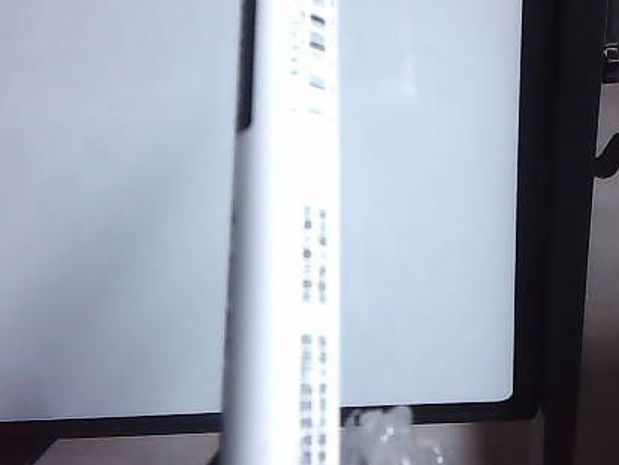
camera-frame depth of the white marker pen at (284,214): 8.3 cm
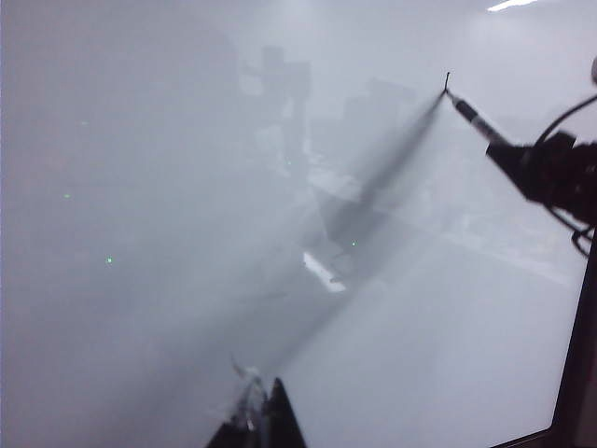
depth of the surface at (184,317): 42.7 cm
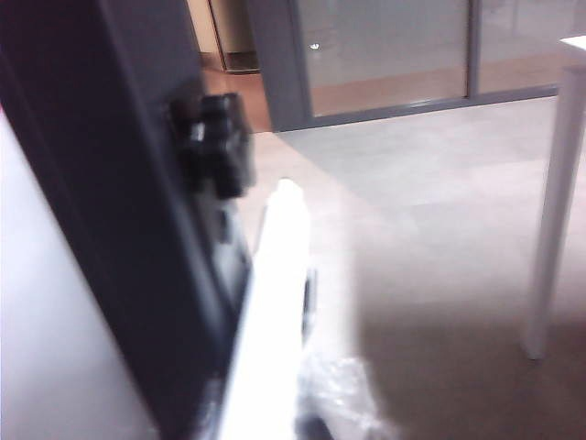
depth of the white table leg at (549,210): 91.4 cm
